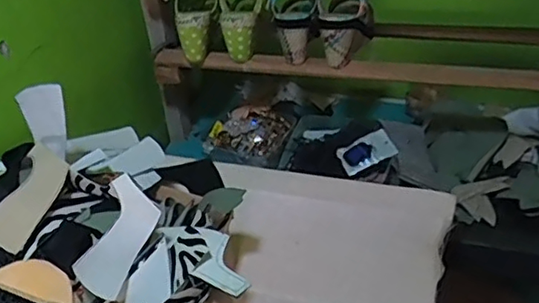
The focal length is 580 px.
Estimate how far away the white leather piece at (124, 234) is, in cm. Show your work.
Edge pixels: (140, 190), (89, 292)
Physical size ≈ 11.8 cm
Apparent size = sqrt((140 - 89)^2 + (292 - 190)^2) = 114 px
Distance from the camera = focal length * physical size / apparent size = 580 * 11.8 / 114 = 60.0 cm
